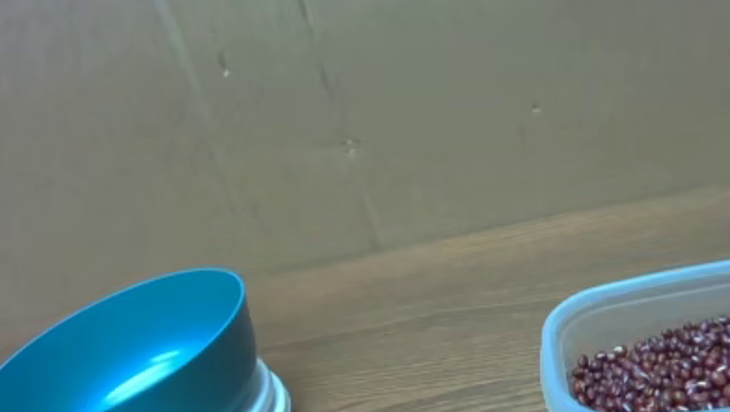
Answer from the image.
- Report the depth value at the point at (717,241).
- around 46.4 cm
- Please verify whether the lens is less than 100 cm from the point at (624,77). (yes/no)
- yes
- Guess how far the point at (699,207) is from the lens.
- around 52.6 cm
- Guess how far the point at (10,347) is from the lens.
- around 74.7 cm
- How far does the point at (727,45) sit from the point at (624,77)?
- around 9.2 cm
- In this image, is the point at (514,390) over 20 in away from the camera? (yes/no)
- no
